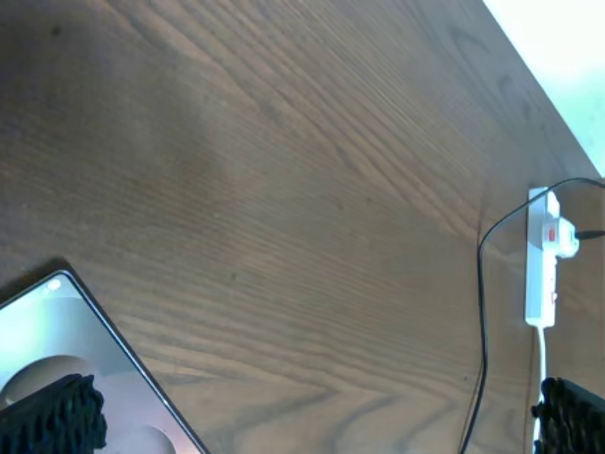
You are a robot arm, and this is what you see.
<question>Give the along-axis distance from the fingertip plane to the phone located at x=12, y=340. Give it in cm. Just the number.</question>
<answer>8.2</answer>
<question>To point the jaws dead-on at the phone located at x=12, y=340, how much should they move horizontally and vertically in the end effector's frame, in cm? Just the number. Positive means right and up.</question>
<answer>[-13.6, -4.8]</answer>
